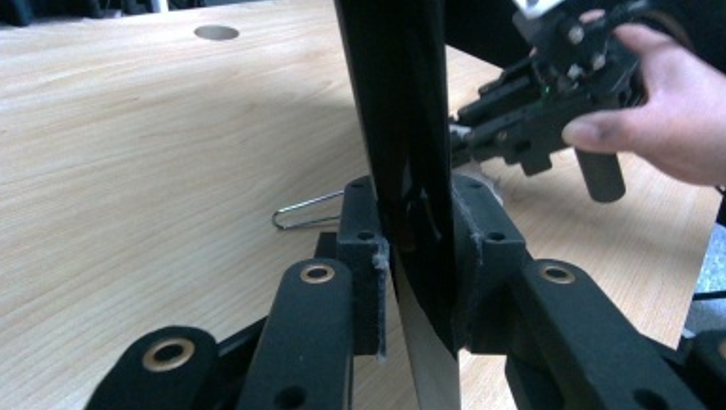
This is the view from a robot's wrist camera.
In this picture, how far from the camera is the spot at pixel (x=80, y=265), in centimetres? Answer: Approximately 21.6 centimetres.
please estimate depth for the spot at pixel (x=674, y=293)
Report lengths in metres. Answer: It's roughly 0.253 metres from the lens.
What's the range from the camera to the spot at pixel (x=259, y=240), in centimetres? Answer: Somewhere near 24.5 centimetres.
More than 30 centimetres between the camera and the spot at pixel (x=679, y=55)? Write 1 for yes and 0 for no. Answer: 0
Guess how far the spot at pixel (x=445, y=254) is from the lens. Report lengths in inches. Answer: 3.3 inches, roughly.
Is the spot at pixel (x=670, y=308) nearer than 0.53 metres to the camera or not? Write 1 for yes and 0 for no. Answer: 1
